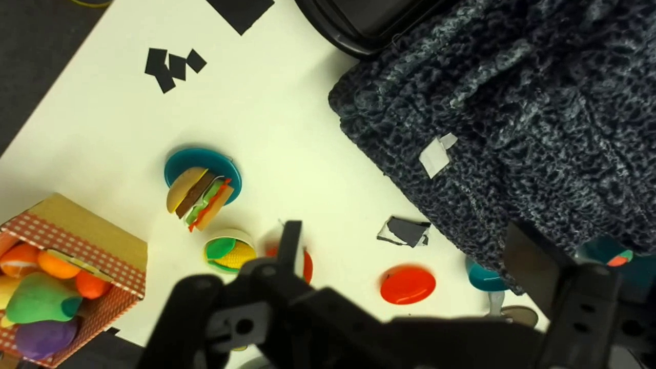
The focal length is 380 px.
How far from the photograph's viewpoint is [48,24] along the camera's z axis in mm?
1019

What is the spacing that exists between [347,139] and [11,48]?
3.663ft

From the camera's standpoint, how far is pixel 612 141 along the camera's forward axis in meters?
0.37

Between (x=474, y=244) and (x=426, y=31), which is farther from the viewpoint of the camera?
(x=474, y=244)

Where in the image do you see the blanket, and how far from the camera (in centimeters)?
(538, 133), 36.9 centimeters

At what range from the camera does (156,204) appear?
543 millimetres

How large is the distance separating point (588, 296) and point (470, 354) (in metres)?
0.04

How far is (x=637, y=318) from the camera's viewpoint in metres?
0.11

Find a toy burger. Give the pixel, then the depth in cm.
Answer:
[198,197], 48.4 cm

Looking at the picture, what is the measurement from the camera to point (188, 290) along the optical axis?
102 millimetres

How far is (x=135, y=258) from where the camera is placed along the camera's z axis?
559 millimetres

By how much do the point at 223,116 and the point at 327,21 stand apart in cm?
17.0

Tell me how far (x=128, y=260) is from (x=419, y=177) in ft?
1.41

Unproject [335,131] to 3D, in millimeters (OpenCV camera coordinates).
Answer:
(8, -69, 478)

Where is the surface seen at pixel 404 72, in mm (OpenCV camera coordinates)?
(72, -110, 364)

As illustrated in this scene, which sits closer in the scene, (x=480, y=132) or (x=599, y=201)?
(x=480, y=132)

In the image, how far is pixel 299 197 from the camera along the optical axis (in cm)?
54.6

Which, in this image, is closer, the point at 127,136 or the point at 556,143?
the point at 556,143

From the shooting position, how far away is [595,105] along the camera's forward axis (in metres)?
0.35
